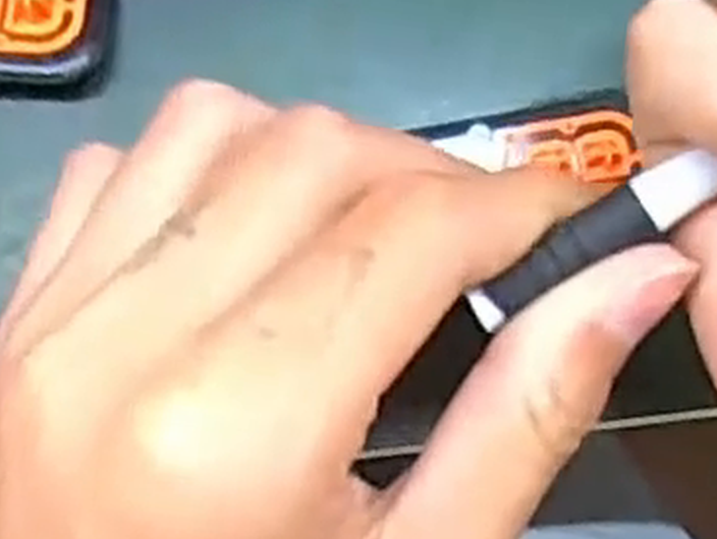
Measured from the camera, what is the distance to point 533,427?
206mm

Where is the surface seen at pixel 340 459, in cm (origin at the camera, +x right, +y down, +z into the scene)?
(-0.2, 2.6, 18.7)

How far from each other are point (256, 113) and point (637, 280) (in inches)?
2.61

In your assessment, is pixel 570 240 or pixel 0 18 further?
pixel 0 18

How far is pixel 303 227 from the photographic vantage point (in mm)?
198

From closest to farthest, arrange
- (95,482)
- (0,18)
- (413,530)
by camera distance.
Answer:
(95,482), (413,530), (0,18)

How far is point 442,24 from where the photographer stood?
29.6 centimetres

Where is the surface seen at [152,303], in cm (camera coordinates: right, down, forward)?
(-2.9, 0.5, 19.2)

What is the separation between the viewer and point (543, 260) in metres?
0.210

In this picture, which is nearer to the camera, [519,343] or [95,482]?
[95,482]

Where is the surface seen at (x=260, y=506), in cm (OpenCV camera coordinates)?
(-1.3, 3.1, 17.8)

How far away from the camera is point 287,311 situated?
18.6 centimetres

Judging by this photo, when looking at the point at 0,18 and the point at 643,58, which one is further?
the point at 0,18

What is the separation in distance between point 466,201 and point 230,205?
0.035 m

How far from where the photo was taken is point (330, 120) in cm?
20.9

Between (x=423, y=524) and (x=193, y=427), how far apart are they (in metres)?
0.045

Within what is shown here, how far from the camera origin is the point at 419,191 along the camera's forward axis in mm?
198

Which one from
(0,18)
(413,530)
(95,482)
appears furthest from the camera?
(0,18)

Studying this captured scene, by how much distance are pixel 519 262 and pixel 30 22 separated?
0.123 m

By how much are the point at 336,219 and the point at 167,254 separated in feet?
0.082

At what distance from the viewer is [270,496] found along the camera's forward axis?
0.178 meters

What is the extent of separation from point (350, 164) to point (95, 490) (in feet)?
0.198

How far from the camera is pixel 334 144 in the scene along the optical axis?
20.5 cm
